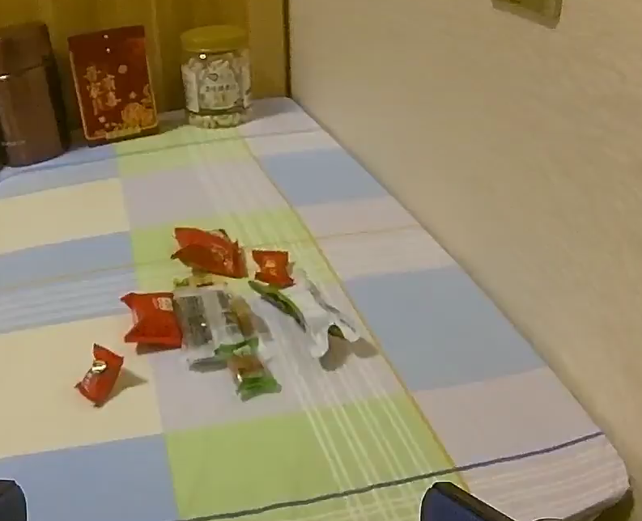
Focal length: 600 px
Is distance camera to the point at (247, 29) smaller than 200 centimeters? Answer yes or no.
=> yes
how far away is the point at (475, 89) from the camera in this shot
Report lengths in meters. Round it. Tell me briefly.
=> The distance from the camera to the point at (475, 89) is 0.51 meters.
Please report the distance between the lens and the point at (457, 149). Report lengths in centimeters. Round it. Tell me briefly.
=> Seen from the camera, the point at (457, 149) lies at a depth of 55 centimeters.
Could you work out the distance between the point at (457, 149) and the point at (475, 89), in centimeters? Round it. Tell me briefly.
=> Straight-line distance, the point at (457, 149) to the point at (475, 89): 7 centimeters.
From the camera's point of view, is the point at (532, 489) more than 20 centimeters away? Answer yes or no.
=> yes
